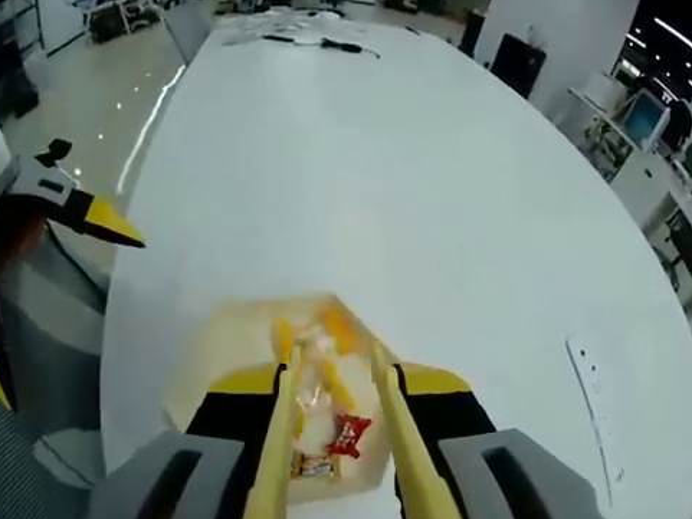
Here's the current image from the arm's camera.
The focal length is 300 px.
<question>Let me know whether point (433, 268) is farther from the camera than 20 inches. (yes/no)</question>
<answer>No.</answer>
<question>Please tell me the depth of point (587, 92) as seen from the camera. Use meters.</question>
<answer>1.541 meters.</answer>
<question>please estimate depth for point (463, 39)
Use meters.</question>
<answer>2.580 meters.</answer>
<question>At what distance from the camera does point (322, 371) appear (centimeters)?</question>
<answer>26.7 centimeters.</answer>
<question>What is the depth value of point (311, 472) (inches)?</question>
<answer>8.5 inches.</answer>
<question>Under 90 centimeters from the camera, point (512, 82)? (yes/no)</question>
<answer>No.</answer>
